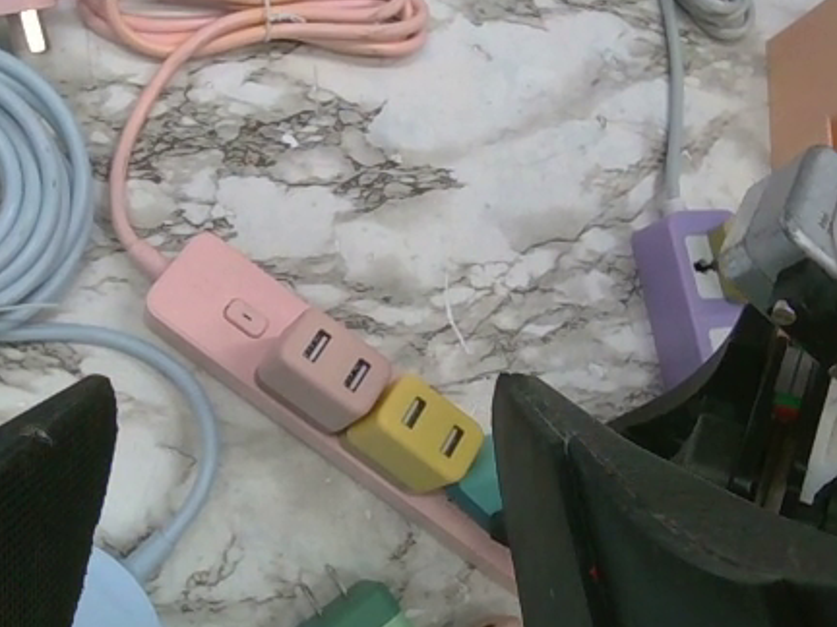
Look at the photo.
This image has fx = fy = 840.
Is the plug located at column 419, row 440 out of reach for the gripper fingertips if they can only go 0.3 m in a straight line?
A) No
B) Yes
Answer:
A) No
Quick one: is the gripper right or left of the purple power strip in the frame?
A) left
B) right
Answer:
A) left
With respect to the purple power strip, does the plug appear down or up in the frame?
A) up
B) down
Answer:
B) down
